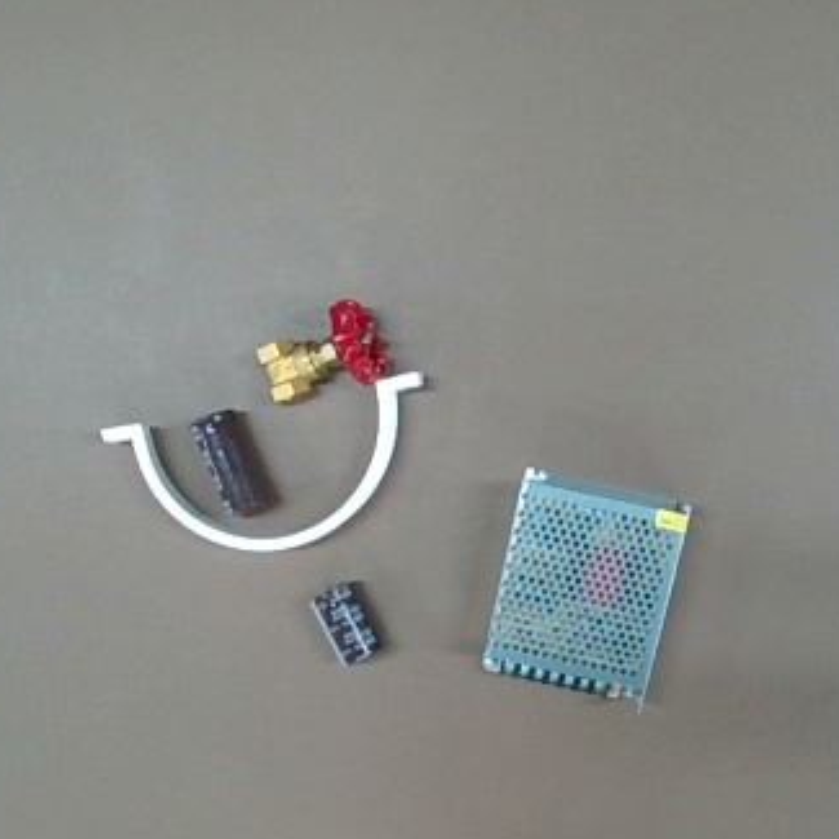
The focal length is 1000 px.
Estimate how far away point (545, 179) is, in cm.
60.3
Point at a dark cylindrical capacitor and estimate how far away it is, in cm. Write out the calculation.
Position in the image: (220, 434)
Edges: (212, 413), (252, 511)
Apparent span = √((252 - 212)² + (511 - 413)²) = 106 px
Actual span ≈ 6.4 cm
Distance = focal length · actual span / apparent span = 1000 · 6.4 / 106 = 60.4 cm
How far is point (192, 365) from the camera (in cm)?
62.5
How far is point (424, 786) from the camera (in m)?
0.658
